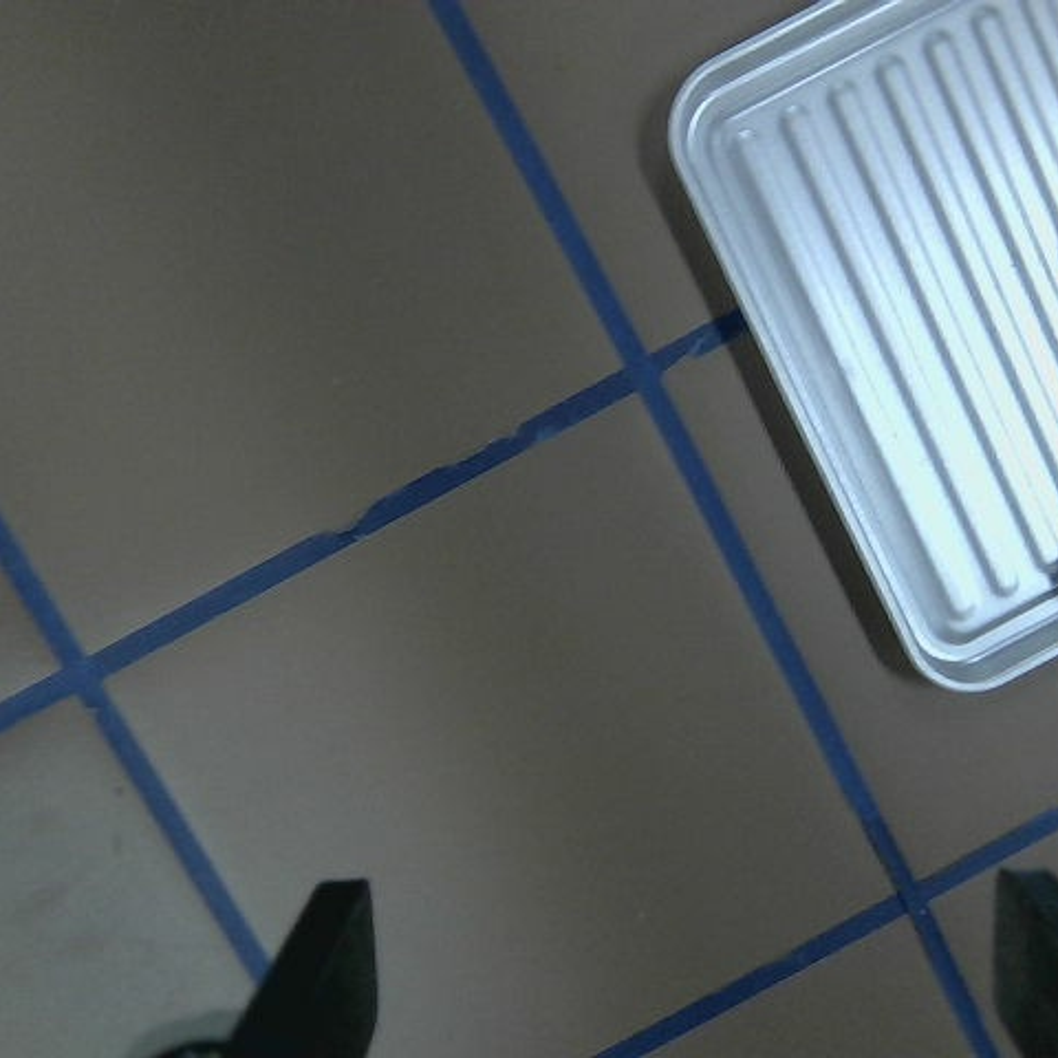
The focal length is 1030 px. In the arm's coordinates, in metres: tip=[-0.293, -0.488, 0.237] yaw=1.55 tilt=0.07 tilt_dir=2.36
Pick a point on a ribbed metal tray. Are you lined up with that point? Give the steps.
Ribbed metal tray: at (898, 166)
Going straight down, the gripper lands at: (604, 639)
Error right in the picture ≈ 0.114 m
Error up in the picture ≈ 0.179 m
Picture right, in the arm's axes = (cos(yaw), sin(yaw)) = (cos(1.55), sin(1.55)) = (0.021, 1.000)
Picture up, in the arm's axes = (-sin(yaw), cos(yaw)) = (-1.000, 0.021)
Move = error right * picture right + error up * picture up = 0.114 * (0.021, 1.000) + 0.179 * (-1.000, 0.021) = (-0.177, 0.118) m
Goal = tip + move = (-0.293, -0.488) + (-0.177, 0.118) = (-0.470, -0.370) m
Distance to move = sqrt((-0.177)^2 + 0.118^2) = 0.213 m
Lined up (within 0.02 m)? 0.213 >= 0.02, so no
